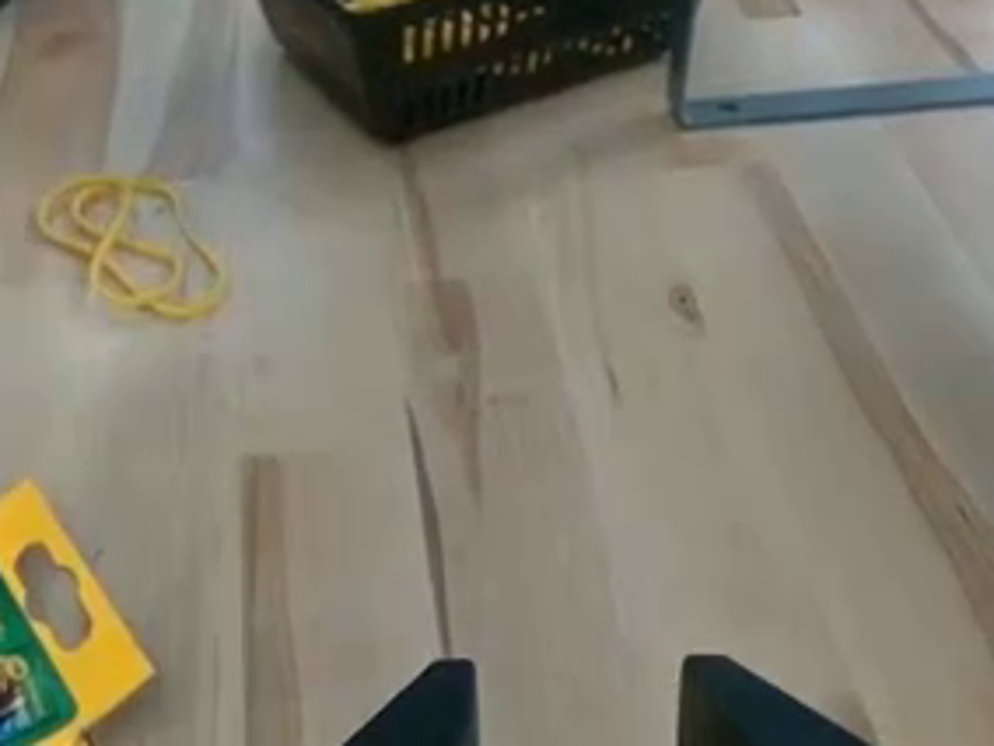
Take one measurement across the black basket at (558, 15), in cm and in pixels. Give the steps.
Actual size ≈ 14.1 cm
Edges: (271, 22), (673, 22)
Size in the image = 673 − 271 = 402 px
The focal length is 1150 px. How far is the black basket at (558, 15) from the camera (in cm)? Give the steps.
Distance from the camera = focal length × actual size / size in the image = 1150 × 14.1 / 402 = 40.3 cm
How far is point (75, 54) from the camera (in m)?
0.423
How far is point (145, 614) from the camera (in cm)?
25.9
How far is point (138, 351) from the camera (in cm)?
31.6
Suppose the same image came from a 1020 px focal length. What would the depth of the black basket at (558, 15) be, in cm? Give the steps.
Distance from the camera = focal length × actual size / size in the image = 1020 × 14.1 / 402 = 35.8 cm
